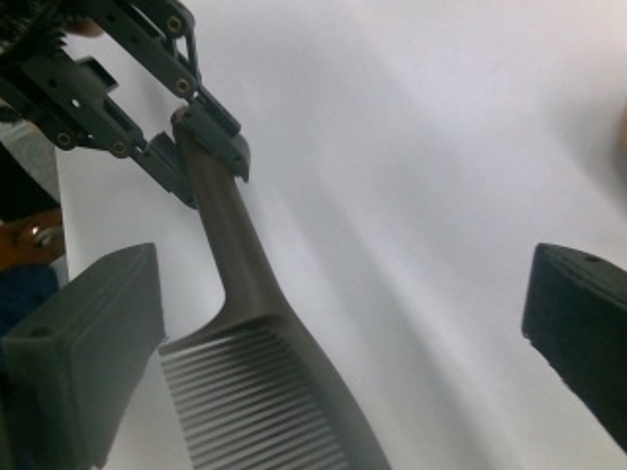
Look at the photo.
**What's the length of the vector from pixel column 424, row 124 to pixel column 251, row 190? Measure in mm.**
around 100mm

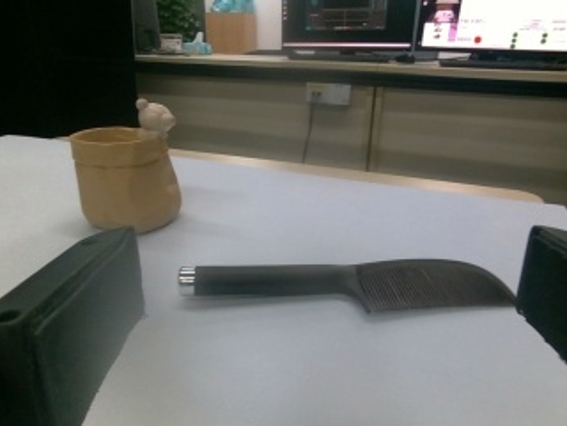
**What's the length of the vector from pixel column 257, row 403 to pixel column 495, row 22? Measure in mm.**
around 1796mm

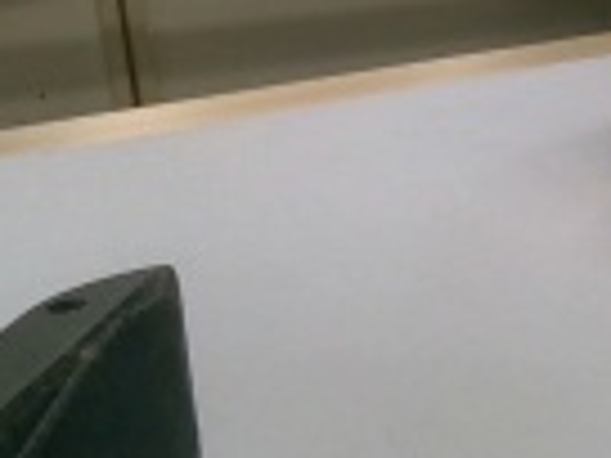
**What's the length of the vector from pixel column 357, row 15 to pixel column 119, row 105? Measure in mm.**
around 394mm

